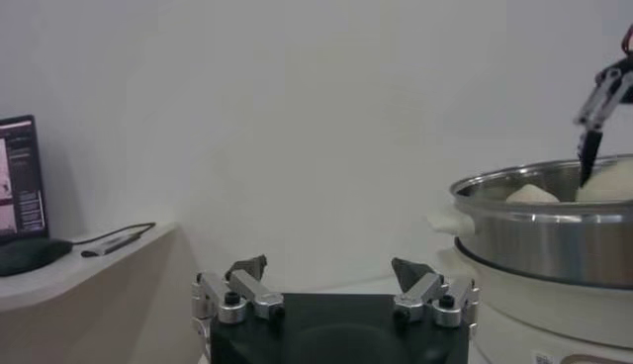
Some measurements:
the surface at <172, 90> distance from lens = 26.1 inches.
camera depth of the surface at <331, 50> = 25.5 inches.
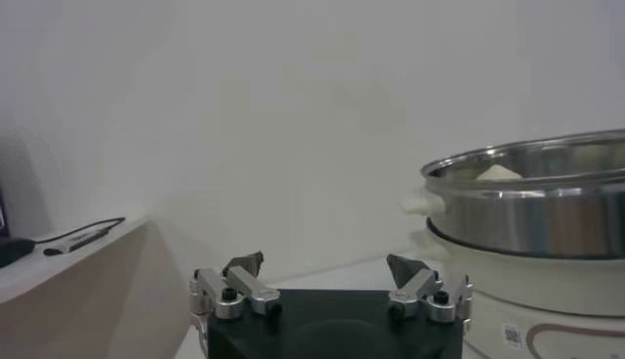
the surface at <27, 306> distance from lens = 27.1 inches.
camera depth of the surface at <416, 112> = 26.1 inches.
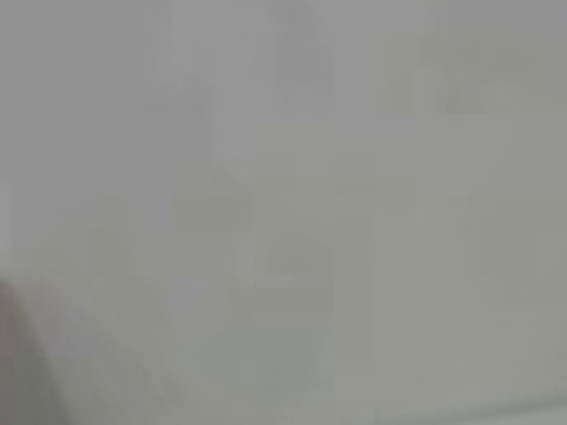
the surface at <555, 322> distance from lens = 27.3 inches.
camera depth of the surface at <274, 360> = 29.2 inches.
